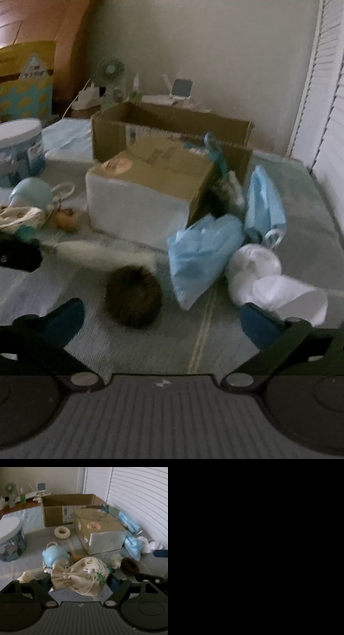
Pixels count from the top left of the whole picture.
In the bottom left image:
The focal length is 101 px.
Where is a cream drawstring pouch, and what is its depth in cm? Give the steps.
Location: (82, 574)
Endpoints: (52, 568), (106, 579)
Apparent span = sqrt((106 - 52)^2 + (579 - 568)^2) = 55 px
Actual span: about 6.9 cm
Depth = focal length * actual span / apparent span = 101 * 6.9 / 55 = 12.7 cm
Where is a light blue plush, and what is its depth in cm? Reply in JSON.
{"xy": [55, 555], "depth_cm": 16.5}
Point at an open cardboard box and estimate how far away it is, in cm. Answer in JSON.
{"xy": [67, 507], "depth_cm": 26.8}
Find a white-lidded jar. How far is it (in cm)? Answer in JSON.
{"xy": [6, 539], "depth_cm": 15.8}
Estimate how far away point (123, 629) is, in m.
0.04
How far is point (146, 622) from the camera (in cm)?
3.5
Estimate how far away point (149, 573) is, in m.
0.19
